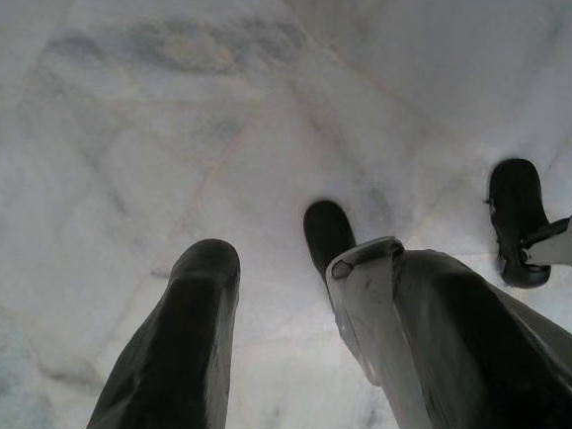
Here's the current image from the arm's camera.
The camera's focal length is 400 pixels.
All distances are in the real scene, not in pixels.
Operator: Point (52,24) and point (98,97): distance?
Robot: 13.2 cm
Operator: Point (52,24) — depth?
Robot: 61.1 cm
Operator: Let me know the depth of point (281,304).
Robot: 65.0 cm
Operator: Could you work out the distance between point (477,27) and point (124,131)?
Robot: 56.1 cm
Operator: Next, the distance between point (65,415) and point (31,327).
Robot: 16.7 cm
